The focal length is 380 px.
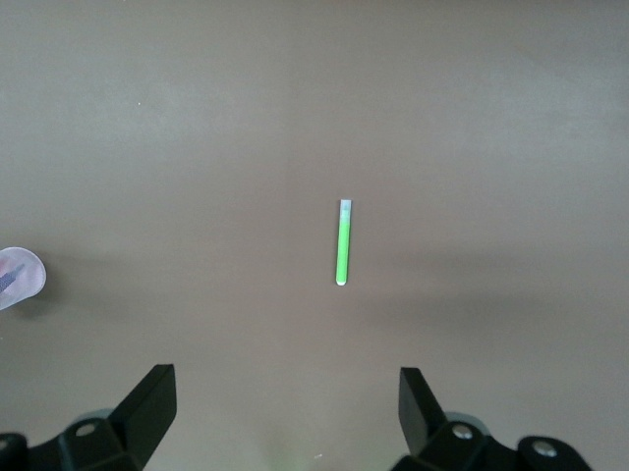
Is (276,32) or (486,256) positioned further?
(486,256)

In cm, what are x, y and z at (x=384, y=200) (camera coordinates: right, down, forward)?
(10.2, -5.5, 57.6)

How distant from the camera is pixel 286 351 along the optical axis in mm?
621

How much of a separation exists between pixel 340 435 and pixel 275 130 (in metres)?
0.516

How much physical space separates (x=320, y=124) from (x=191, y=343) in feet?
1.326

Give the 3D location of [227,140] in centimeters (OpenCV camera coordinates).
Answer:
(-13.1, -14.1, 55.7)

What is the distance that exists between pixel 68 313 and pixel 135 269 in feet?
0.447

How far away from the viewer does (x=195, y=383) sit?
0.630 metres

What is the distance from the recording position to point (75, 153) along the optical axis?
1.833 ft

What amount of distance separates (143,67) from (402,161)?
396mm

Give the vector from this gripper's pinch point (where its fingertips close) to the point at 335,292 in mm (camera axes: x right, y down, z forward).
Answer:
(40, 29, 439)

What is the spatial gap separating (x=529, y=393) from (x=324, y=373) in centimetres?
35.0

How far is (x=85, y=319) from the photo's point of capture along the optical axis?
607mm

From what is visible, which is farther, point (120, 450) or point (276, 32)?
point (276, 32)

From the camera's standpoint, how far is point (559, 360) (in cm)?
62.8

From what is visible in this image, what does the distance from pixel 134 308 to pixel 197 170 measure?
246 millimetres

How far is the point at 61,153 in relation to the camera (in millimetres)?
559

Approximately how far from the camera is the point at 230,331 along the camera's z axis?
0.613 metres

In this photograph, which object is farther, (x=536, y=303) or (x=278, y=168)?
(x=536, y=303)

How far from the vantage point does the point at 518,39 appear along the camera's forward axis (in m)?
0.534

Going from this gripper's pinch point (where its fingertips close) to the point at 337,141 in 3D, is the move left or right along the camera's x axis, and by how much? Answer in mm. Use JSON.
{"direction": "right", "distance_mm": 41}

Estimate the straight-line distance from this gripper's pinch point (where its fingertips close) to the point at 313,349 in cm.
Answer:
47.4

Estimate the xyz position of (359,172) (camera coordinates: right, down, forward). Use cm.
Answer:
(6.3, -9.7, 56.8)

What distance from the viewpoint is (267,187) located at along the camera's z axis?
22.47 inches

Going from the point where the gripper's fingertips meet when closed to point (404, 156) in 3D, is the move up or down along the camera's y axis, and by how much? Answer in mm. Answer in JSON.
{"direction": "up", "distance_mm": 179}
